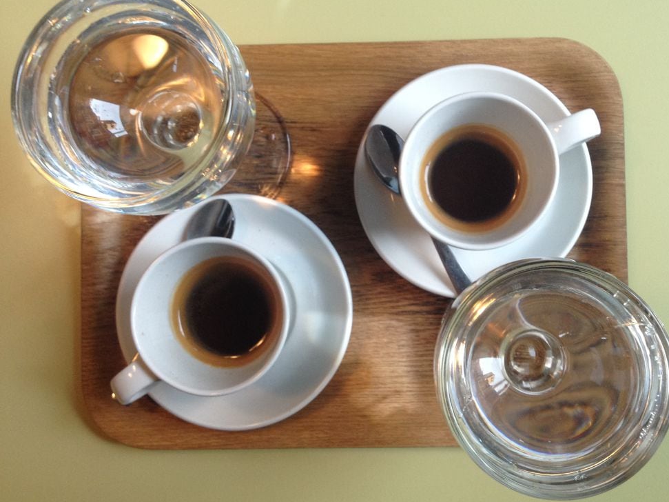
the wooden serving tray at (381,296) real width (centimeters) = 31
the white espresso cup at (485,167) real width (centimeters) = 7
the white saucer at (304,337) real width (centimeters) = 12
the wooden serving tray at (381,296) to the metal teaspoon at (388,175) straight line (centimeters) = 6
